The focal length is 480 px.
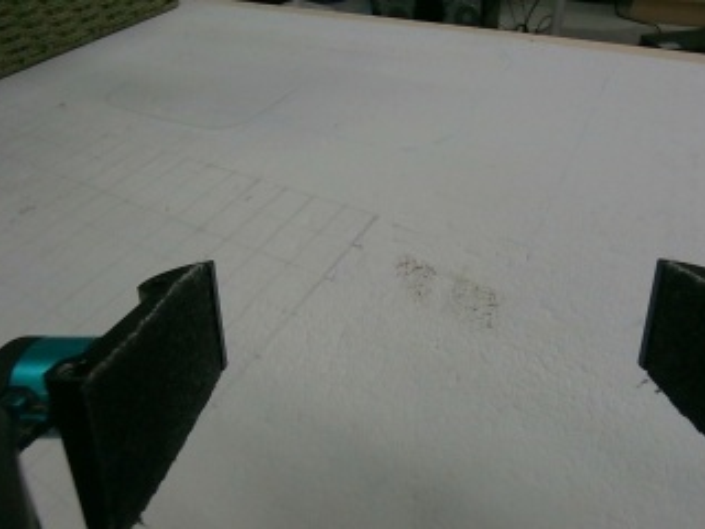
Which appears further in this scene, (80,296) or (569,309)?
(80,296)

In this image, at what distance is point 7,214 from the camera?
0.279m

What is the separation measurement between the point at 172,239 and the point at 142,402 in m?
0.188

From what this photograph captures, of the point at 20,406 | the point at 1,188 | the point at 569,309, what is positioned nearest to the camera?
the point at 20,406

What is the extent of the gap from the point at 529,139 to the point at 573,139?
2.6 centimetres

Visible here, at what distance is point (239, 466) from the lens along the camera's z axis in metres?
0.157

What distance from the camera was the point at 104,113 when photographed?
1.200ft

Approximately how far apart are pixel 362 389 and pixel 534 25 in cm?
229.1

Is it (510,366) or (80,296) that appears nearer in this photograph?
(510,366)

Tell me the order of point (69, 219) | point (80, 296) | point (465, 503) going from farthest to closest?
point (69, 219), point (80, 296), point (465, 503)

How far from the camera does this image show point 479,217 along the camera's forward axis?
234 millimetres

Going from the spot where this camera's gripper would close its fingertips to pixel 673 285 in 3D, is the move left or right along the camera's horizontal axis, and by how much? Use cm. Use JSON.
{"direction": "right", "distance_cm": 4.3}

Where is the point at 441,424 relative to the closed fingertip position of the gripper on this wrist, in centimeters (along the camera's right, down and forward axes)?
(1.5, 4.7, 4.8)

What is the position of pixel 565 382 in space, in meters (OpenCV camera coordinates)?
(0.075, 0.042, 0.165)

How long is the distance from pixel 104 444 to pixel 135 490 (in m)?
0.010

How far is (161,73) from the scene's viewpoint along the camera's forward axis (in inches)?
16.20

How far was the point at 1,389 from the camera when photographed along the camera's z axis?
7.2 cm

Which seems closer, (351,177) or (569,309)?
(569,309)

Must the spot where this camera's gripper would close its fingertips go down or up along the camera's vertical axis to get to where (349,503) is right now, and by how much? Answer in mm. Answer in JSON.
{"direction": "down", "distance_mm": 66}

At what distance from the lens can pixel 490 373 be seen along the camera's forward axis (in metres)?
0.171

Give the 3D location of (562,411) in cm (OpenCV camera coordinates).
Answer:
(7.1, 4.9, 15.7)

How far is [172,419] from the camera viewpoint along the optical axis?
0.259 ft

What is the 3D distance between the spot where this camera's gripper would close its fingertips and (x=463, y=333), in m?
0.081

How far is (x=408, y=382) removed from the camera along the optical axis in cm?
17.2

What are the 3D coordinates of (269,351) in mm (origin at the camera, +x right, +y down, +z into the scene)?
(-32, 34, 189)

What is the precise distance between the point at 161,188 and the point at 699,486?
0.281 meters

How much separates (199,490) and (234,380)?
0.040 meters
